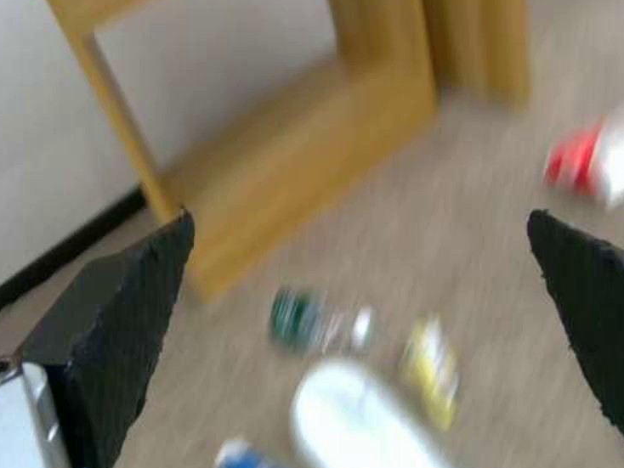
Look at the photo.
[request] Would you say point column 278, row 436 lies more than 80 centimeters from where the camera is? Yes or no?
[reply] no
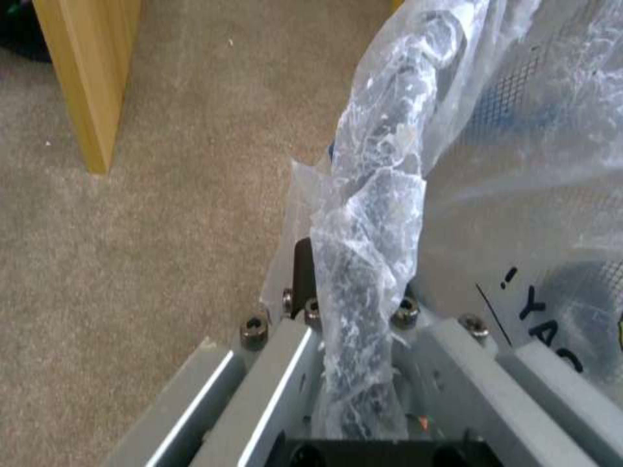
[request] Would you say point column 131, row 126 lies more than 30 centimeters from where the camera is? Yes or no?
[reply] yes
